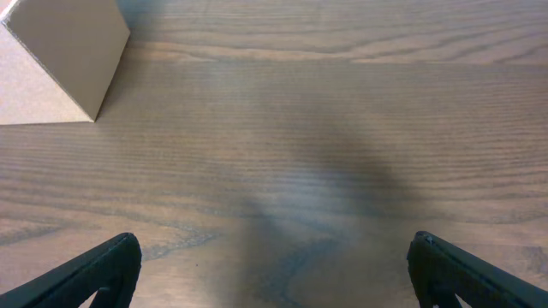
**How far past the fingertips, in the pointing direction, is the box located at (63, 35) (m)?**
About 0.158 meters, forward only.

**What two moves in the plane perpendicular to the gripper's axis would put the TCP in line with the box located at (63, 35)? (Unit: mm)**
It's 162 millimeters left and 65 millimeters up.

